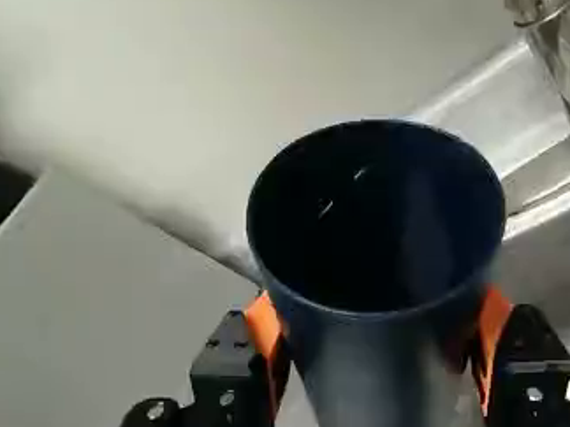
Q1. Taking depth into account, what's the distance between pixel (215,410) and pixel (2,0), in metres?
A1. From pixel (215,410) to pixel (2,0) it is 0.492 metres.

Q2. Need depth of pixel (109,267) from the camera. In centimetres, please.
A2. Looking through the camera, pixel (109,267) is about 50.0 centimetres away.

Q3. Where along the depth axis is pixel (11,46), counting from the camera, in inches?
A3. The estimated depth of pixel (11,46) from the camera is 19.6 inches.

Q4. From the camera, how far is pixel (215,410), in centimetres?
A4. Pixel (215,410) sits 12.5 centimetres from the camera.

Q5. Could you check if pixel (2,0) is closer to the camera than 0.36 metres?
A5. no

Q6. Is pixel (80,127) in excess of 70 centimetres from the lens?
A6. no

